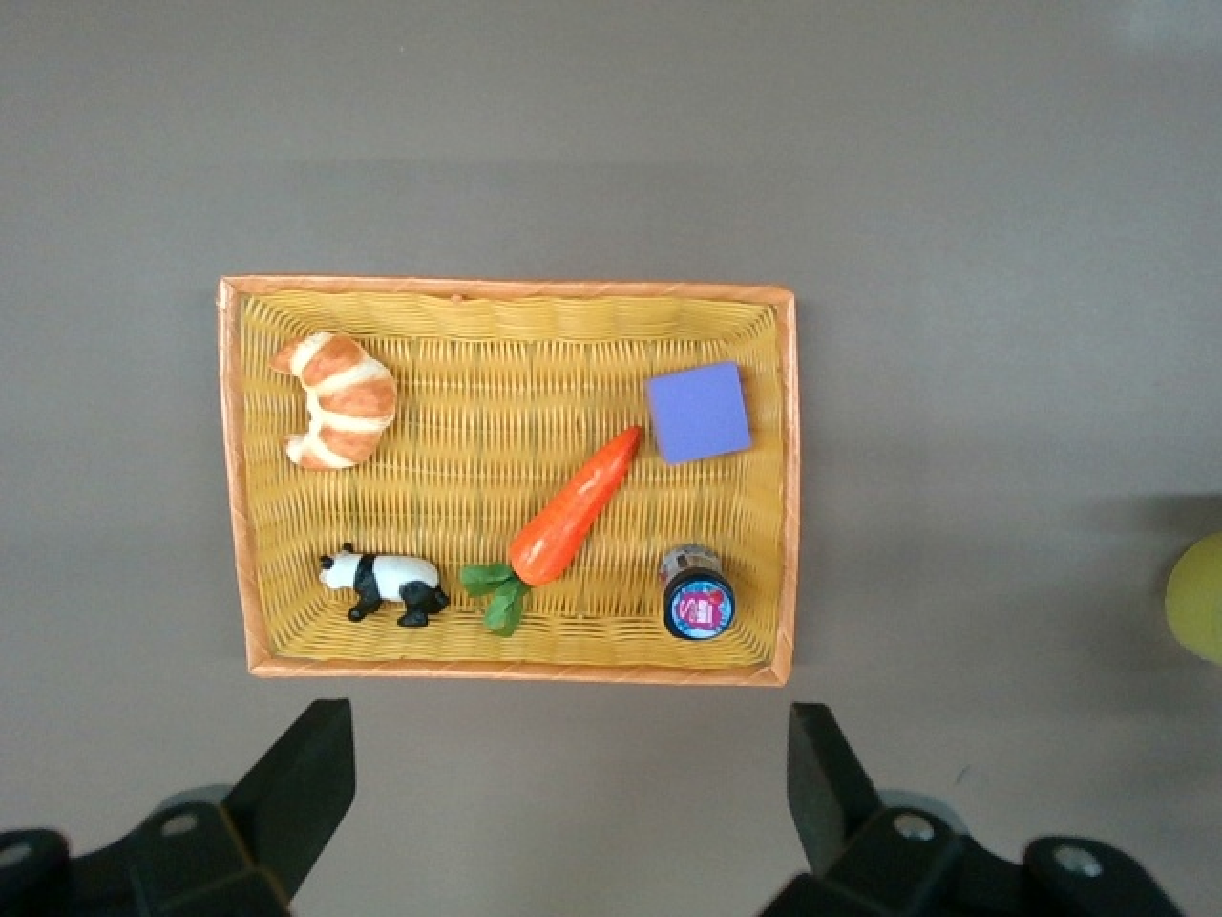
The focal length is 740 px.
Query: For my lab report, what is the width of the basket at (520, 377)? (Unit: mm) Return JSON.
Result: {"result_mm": 278}
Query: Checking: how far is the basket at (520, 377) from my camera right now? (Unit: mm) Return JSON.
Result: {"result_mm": 564}
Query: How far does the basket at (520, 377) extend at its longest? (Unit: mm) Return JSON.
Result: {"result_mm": 394}
